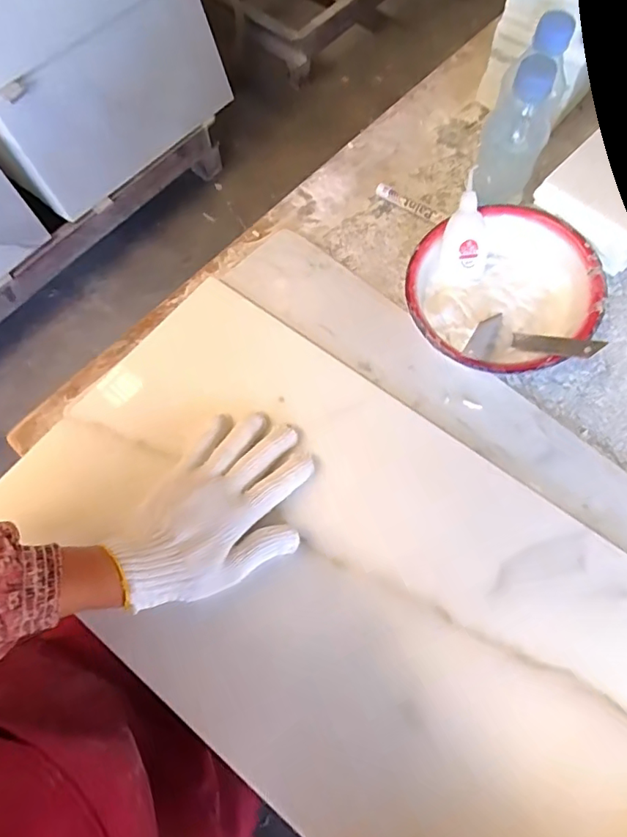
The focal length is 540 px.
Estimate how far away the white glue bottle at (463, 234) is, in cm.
51.6
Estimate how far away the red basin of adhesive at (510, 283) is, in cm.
50.6
